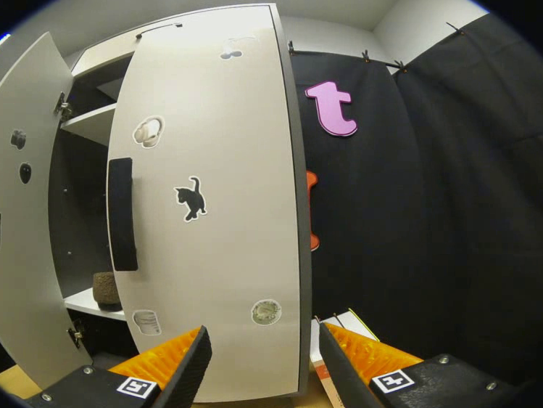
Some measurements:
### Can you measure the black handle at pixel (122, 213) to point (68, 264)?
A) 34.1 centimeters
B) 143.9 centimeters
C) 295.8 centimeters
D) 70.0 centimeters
A)

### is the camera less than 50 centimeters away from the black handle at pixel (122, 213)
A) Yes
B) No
A)

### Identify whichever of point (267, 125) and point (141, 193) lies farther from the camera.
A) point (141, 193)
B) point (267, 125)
B)

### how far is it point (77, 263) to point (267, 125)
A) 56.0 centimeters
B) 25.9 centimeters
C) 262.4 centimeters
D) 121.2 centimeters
A)

